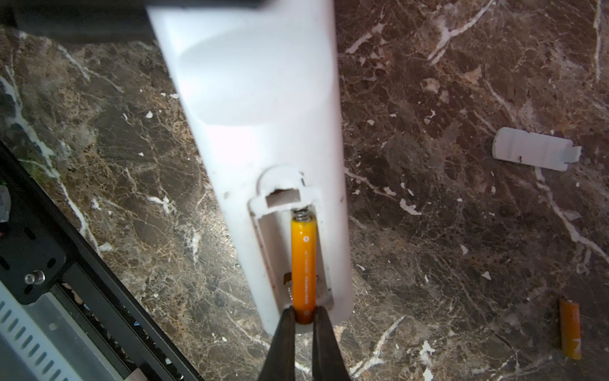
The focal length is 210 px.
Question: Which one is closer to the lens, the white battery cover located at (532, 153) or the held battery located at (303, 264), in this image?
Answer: The held battery

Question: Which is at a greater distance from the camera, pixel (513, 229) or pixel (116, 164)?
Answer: Pixel (116, 164)

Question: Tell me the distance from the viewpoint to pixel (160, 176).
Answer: Around 20.8 cm

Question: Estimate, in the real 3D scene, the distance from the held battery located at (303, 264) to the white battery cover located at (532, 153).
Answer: Around 22.3 cm

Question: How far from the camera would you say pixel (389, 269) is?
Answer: Around 19.3 cm

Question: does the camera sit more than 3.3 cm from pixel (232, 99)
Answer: Yep

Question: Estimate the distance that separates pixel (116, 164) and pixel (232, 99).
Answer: Around 22.3 cm

